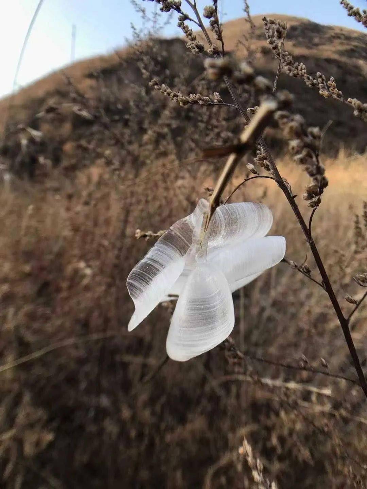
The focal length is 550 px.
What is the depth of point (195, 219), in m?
0.18
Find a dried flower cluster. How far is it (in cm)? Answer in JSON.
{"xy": [186, 97], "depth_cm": 21.6}
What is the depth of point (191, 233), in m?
0.18
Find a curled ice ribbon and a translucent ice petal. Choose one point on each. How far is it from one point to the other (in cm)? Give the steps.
Curled ice ribbon: pixel (204, 273), depth ≈ 18.0 cm
Translucent ice petal: pixel (162, 265), depth ≈ 17.9 cm
Difference across the image ≈ 1.4 cm
Depth difference = 18.0 − 17.9 = 0.1 cm
Distance = √(difference across the image² + depth difference²) = √(1.4² + 0.1²) = 1.4 cm
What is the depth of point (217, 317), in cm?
17.6
